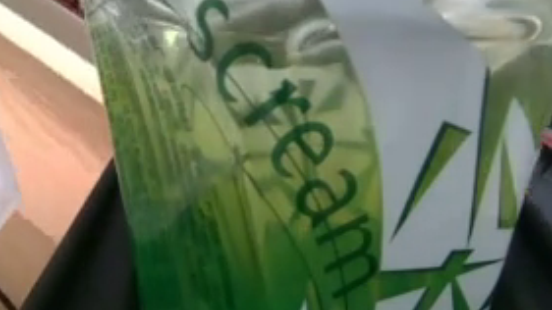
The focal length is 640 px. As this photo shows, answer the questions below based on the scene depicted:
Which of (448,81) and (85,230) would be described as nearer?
(448,81)

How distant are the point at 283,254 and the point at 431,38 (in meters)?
0.029

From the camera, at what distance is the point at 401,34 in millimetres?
67

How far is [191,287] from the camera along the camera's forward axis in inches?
3.15

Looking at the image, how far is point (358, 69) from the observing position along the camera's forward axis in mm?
68

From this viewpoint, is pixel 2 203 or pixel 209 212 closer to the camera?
pixel 209 212

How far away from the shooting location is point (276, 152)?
0.232 ft

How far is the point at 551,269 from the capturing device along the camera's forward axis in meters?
0.092

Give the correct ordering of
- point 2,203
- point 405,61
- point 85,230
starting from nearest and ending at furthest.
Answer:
point 405,61 < point 85,230 < point 2,203

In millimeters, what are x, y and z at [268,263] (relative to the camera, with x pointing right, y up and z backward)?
(-1, -13, -75)

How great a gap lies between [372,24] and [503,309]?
0.046m

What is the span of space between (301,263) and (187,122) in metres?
0.021

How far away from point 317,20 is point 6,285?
1.520ft

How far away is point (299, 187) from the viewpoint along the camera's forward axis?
0.072 metres

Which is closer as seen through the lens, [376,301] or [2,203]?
[376,301]

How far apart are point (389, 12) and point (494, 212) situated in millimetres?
29

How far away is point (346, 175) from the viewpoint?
0.071 meters

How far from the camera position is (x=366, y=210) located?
7.3 centimetres

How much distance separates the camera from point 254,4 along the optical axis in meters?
0.067

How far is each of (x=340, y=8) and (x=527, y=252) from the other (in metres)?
0.052

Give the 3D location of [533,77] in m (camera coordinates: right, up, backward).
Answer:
(0.030, 0.009, -0.075)

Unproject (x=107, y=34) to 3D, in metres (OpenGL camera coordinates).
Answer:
(-0.019, 0.014, -0.075)

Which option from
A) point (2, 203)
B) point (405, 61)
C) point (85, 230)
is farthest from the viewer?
point (2, 203)
